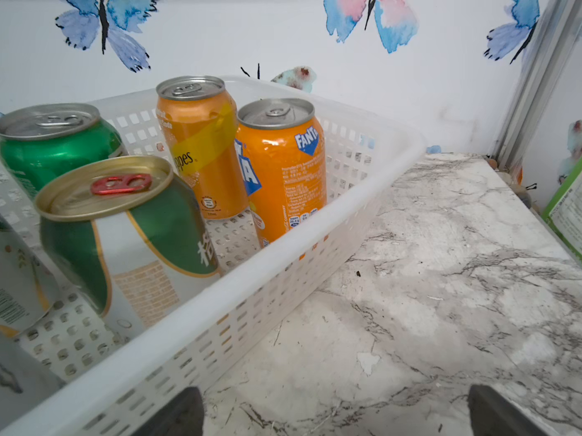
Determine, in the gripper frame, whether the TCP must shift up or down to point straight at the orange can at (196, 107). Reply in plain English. To aim directly at the orange can at (196, 107), the end effector must shift, in its own frame, up.
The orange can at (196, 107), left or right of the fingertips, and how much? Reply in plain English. Measured sideways from the fingers, the position of the orange can at (196, 107) is 10.8 cm left.
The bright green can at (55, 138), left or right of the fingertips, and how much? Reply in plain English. Measured sideways from the fingers, the position of the bright green can at (55, 138) is 16.8 cm left.
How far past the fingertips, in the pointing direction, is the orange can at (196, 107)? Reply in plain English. The fingertips would draw even with the orange can at (196, 107) after a forward move of 18.0 cm.
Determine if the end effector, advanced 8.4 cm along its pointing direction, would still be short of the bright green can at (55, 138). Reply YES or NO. YES
